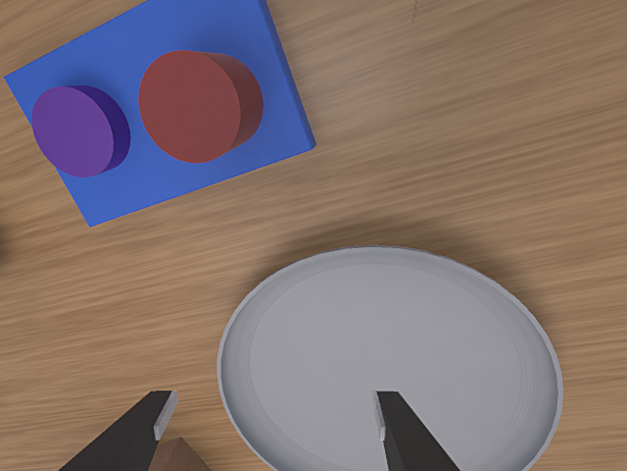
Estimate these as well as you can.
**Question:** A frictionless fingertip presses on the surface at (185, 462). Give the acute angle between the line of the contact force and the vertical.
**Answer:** 90°

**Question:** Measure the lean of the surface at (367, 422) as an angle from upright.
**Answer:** 90°

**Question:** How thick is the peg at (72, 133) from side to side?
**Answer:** 3.1cm

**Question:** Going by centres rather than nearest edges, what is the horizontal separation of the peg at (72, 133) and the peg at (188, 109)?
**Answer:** 5.2cm

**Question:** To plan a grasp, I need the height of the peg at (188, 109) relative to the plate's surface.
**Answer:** 2.4cm

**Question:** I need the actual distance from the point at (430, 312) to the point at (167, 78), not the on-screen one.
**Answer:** 12.8cm

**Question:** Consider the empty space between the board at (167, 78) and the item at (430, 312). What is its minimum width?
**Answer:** 3.7cm

